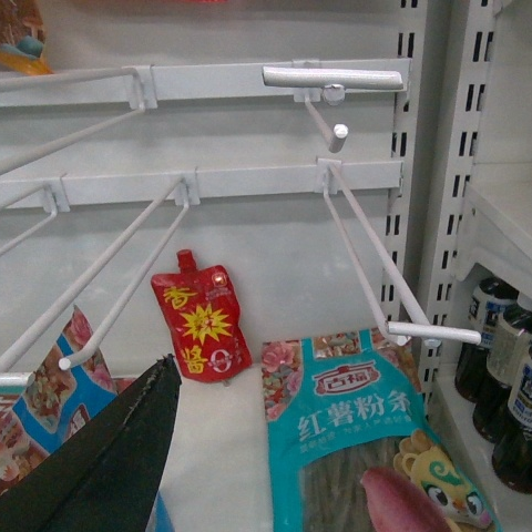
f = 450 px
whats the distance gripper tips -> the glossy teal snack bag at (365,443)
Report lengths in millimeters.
358
